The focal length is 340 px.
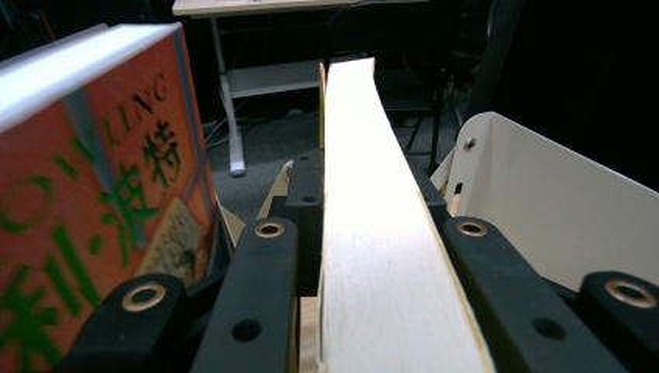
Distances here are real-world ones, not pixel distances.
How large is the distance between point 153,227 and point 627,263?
0.683 ft

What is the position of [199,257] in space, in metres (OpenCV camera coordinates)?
(-0.057, 0.031, 0.147)

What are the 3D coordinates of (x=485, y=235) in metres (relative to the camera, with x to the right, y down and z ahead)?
(0.034, 0.011, 0.073)

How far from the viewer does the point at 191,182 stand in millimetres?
139

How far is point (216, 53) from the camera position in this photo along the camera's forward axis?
5.223 ft

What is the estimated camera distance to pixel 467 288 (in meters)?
0.063

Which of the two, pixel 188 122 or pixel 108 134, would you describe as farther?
pixel 188 122

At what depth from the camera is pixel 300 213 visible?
3.27 inches

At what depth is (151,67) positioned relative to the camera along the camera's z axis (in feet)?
0.341

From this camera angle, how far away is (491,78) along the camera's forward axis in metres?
1.198

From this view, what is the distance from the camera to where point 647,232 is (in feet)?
0.495

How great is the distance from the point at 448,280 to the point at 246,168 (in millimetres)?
1691

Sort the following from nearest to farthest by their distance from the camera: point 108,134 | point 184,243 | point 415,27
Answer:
point 108,134 < point 184,243 < point 415,27

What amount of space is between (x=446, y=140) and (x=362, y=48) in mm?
785

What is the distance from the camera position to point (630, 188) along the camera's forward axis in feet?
0.503

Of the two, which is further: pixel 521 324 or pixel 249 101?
pixel 249 101

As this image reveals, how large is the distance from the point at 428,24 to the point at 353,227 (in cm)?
119.3

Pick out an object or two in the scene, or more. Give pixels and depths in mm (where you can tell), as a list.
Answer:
- pale book (366, 233): 73 mm
- orange-covered book (94, 193)
